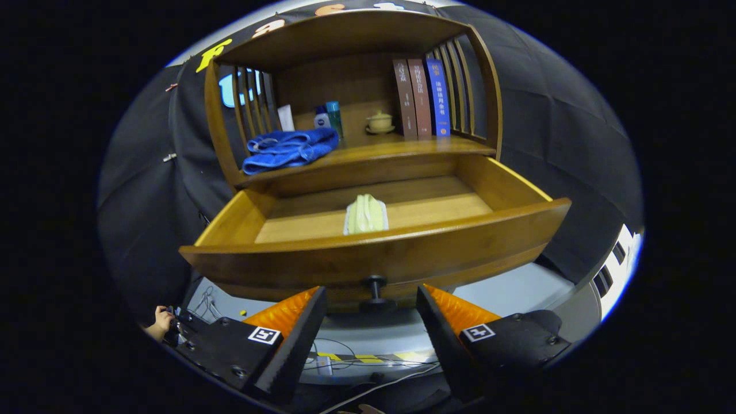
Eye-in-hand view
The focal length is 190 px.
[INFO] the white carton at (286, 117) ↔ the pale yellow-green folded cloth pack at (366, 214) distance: 44.7 centimeters
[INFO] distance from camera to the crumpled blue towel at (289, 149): 32.4 centimeters
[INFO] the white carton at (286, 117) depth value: 45.5 centimeters
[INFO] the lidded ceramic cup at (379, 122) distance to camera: 47.8 centimeters
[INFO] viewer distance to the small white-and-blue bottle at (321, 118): 49.4 centimeters
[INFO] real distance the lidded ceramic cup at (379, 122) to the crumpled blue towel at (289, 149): 28.4 centimeters
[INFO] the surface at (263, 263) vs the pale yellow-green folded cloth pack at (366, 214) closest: The surface at (263, 263)
